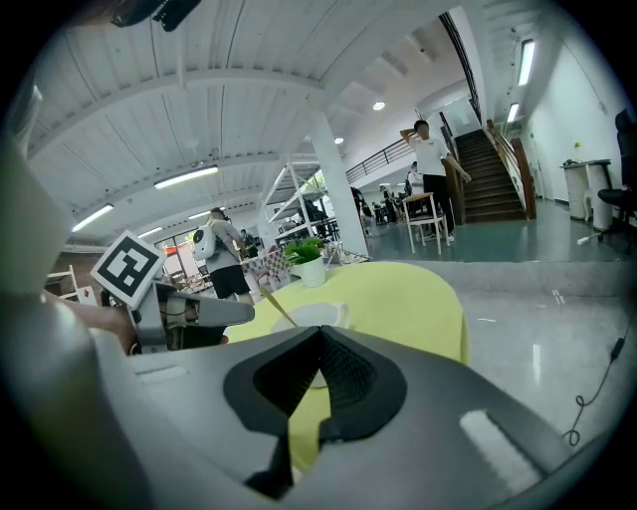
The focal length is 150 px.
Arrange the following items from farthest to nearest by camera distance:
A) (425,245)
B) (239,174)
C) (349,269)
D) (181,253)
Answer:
(181,253), (239,174), (425,245), (349,269)

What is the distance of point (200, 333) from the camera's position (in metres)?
0.128

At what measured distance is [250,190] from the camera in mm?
4376

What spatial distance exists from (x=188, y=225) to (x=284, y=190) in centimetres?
461.9

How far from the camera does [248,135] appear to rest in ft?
6.732

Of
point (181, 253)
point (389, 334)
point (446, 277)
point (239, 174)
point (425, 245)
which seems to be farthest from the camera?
point (181, 253)

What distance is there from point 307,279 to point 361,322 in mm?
288

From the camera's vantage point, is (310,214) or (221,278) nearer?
(221,278)

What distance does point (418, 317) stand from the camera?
0.225 m

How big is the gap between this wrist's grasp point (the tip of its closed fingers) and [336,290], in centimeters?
35.3

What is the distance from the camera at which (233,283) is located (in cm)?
151.1

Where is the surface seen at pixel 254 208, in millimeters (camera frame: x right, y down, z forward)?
(-2396, -1582, 5054)

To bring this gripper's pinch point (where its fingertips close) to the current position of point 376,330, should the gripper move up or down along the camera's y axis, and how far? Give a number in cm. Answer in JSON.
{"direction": "down", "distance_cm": 8.2}

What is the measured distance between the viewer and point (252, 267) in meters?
1.958

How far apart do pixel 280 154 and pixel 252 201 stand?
2667 mm

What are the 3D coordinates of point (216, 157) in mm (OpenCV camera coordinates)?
(-1991, -1809, 2252)

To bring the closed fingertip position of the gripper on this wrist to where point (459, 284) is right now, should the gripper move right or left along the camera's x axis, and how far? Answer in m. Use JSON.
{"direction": "right", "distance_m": 1.309}

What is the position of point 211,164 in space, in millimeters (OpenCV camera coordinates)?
(-2100, -1687, 2275)

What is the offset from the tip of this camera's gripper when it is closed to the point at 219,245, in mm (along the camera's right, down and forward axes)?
(-1091, -129, 1345)

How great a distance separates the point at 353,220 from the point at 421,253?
37.30 inches

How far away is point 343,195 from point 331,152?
62.0cm

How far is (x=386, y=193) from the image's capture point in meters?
4.974

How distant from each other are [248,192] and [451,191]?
5.198m

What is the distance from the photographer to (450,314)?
0.644ft

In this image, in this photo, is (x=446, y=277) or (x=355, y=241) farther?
(x=355, y=241)

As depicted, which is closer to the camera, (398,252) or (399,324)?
(399,324)

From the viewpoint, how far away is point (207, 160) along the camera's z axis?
7.221ft
